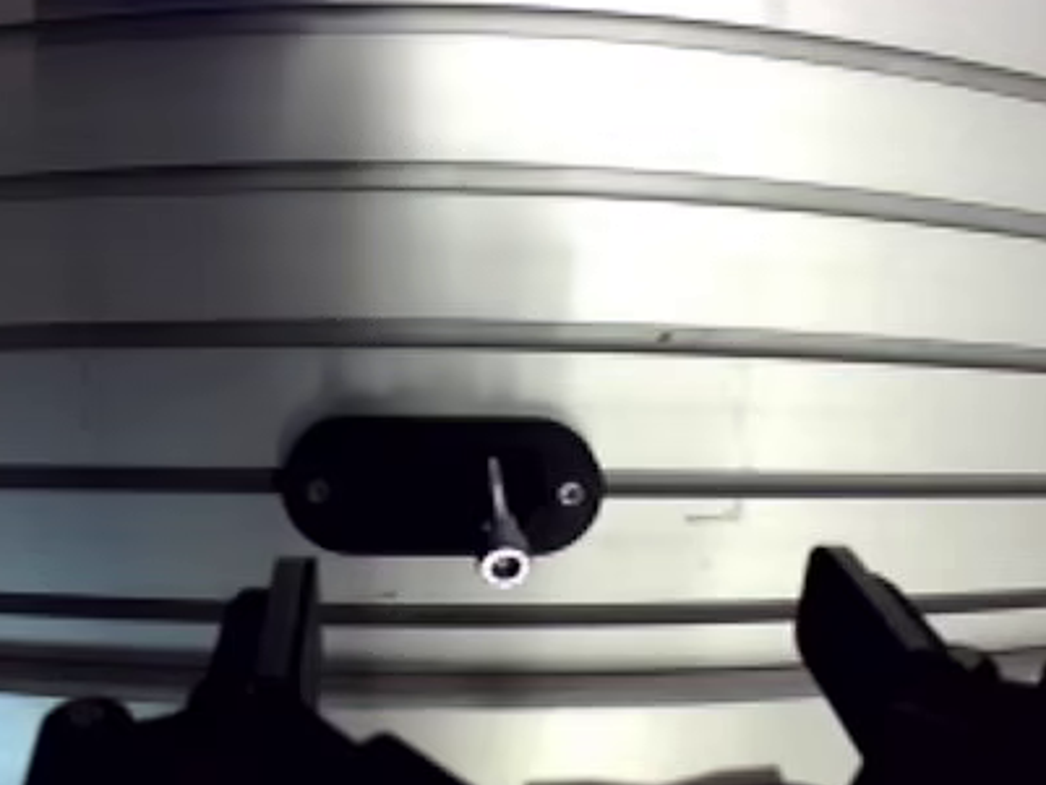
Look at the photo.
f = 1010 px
Width across the black oval holder plate, please.
About 1.8 in.
Give the true size of the black oval holder plate along its longest axis.
About 4.1 in.
What depth does the camera see the black oval holder plate at?
About 12.6 in.
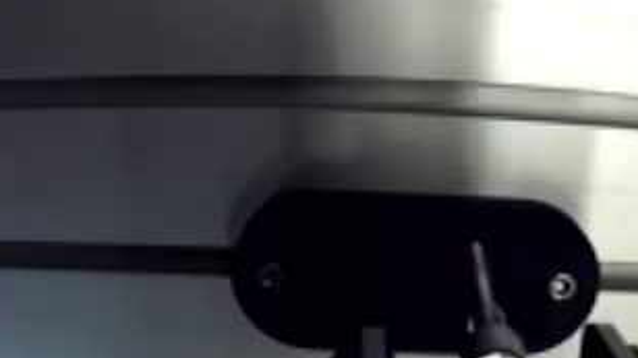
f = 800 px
Width across the black oval mounting plate, please.
About 1.7 in.
Give the true size of the black oval mounting plate along its longest axis.
About 4.1 in.
What depth does the camera see the slim metal socket-head bolt at?
About 7.7 in.
